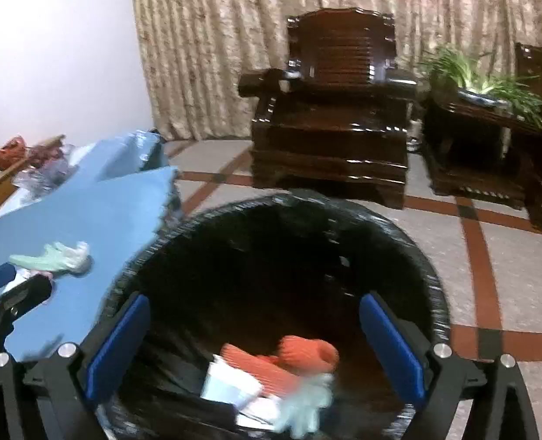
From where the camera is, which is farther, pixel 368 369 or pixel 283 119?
pixel 283 119

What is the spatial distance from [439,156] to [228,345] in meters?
1.32

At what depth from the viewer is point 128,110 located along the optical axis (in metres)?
2.10

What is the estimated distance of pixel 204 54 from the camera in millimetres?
1885

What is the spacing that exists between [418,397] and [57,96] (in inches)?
92.48

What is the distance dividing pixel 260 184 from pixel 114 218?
106.1cm

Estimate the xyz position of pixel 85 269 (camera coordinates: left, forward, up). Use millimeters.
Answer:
(274, 324, -74)

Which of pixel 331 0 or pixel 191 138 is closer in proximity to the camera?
pixel 331 0

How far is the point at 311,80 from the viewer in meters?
1.51

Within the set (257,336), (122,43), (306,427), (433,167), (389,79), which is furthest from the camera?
(122,43)

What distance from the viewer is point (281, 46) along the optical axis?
5.400 ft

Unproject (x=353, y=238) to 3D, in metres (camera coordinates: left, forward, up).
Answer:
(-0.096, 0.302, -0.022)

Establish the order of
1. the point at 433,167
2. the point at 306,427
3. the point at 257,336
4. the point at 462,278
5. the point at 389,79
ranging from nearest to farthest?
the point at 306,427, the point at 257,336, the point at 462,278, the point at 389,79, the point at 433,167

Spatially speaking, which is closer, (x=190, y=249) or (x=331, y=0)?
(x=190, y=249)

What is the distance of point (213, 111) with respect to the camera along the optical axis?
217.3cm

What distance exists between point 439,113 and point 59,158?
1.67 meters

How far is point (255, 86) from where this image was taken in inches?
45.23

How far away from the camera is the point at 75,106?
1573 mm

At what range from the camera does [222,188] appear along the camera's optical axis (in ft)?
4.94

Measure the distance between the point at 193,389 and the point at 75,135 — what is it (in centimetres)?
216.9

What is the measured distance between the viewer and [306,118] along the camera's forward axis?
127.7 centimetres

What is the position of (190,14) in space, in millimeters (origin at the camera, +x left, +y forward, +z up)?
(645, 1674, 1733)

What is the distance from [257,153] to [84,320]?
1.19 metres
